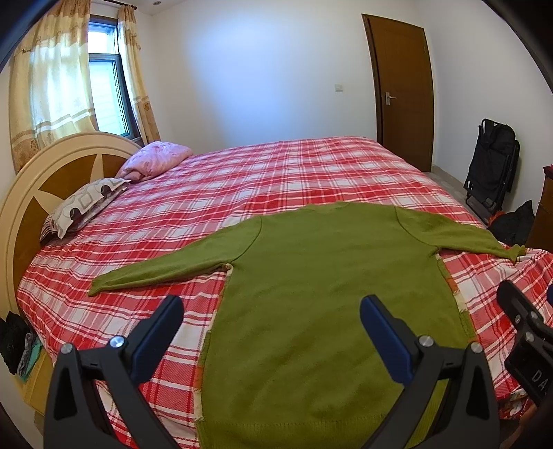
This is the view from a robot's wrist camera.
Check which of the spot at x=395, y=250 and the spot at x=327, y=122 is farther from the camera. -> spot at x=327, y=122
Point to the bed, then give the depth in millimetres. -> x=277, y=180, 745 millimeters
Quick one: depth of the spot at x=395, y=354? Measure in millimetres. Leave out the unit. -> 66
